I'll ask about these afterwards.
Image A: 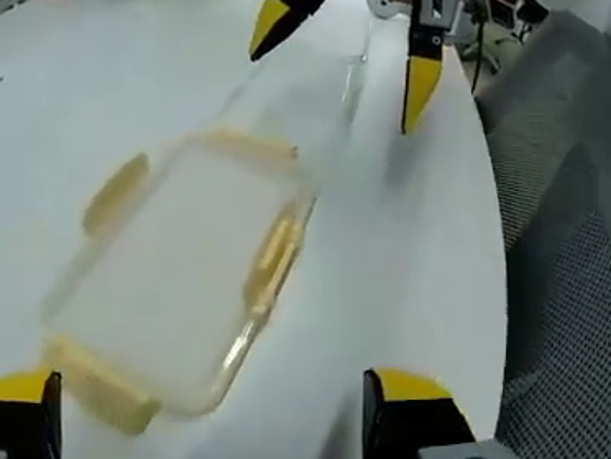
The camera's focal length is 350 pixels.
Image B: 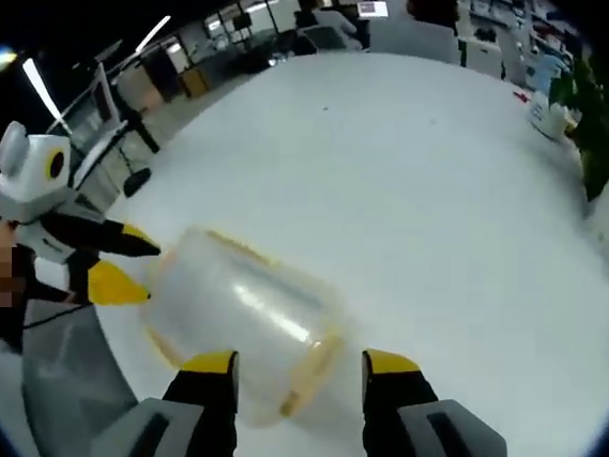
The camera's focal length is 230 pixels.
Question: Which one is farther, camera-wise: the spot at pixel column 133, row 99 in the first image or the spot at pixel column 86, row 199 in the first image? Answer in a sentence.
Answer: Of the spot at pixel column 133, row 99 in the first image and the spot at pixel column 86, row 199 in the first image, the one farther from the camera is the spot at pixel column 133, row 99 in the first image.

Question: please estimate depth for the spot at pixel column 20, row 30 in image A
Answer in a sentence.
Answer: The image puts the spot at pixel column 20, row 30 in image A at a depth of 45.3 cm.

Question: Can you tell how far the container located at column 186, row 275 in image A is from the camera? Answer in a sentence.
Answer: The image puts the container located at column 186, row 275 in image A at a depth of 17.9 cm.

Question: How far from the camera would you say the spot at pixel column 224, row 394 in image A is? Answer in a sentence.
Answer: The image puts the spot at pixel column 224, row 394 in image A at a depth of 14.5 cm.

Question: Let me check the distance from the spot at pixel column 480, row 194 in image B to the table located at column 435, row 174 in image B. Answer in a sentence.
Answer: distance from the spot at pixel column 480, row 194 in image B to the table located at column 435, row 174 in image B is roughly 6.8 cm

